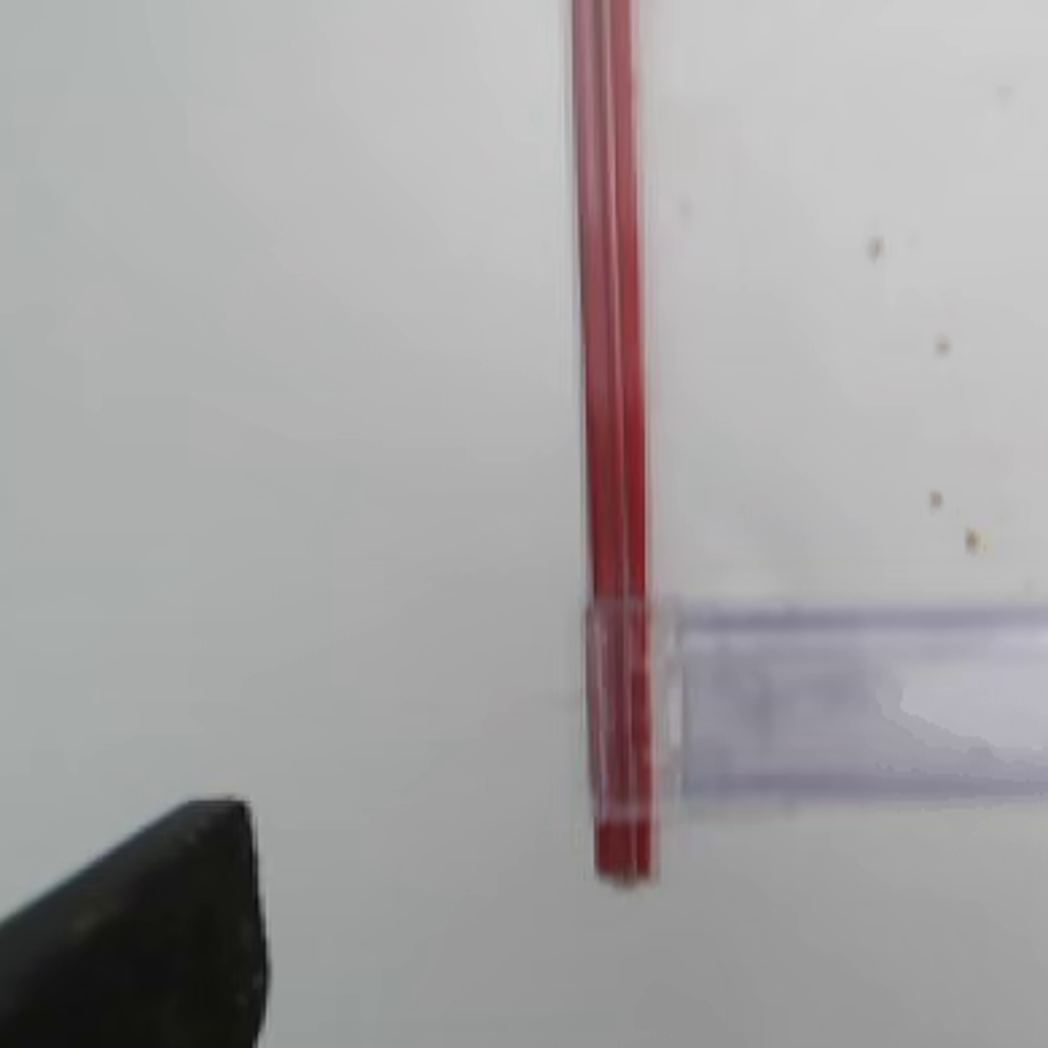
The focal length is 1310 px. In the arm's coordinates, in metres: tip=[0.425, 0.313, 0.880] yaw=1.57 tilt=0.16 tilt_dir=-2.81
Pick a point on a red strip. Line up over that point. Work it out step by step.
Red strip: at (611, 288)
Going straight down, the gripper lands at: (740, 593)
Offset right in the picture ≈ -0.022 m
Offset up in the picture ≈ 0.053 m
Picture right, in the arm's axes = (cos(yaw), sin(yaw)) = (cos(1.57), sin(1.57)) = (0.001, 1.000)
Picture up, in the arm's axes = (-sin(yaw), cos(yaw)) = (-1.000, 0.001)
Move = offset right · picture right + offset up · picture up = -0.022 · (0.001, 1.000) + 0.053 · (-1.000, 0.001) = (-0.053, -0.022) m
Target = tip + move = (0.425, 0.313) + (-0.053, -0.022) = (0.372, 0.291) m
Length of the move = √((-0.053)² + (-0.022)²) = 0.057 m
Lined up before moving (within 0.02 m)? 0.057 ≥ 0.02, so no
